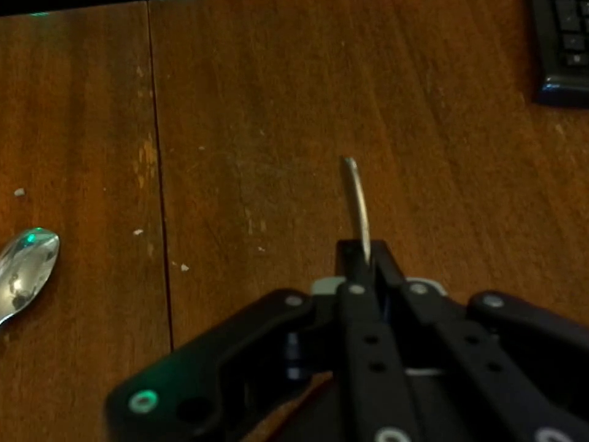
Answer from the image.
As for pixel <497, 264> and pixel <327, 45>, the farther away is pixel <327, 45>.
The camera sees pixel <283, 155> at a depth of 32 centimetres.
Looking through the camera, pixel <70, 352> is about 26 centimetres away.
The image puts pixel <532, 214> at a depth of 31 centimetres.
In terms of distance to the camera, between pixel <579, 169> and pixel <84, 340> the larger belongs to pixel <579, 169>.
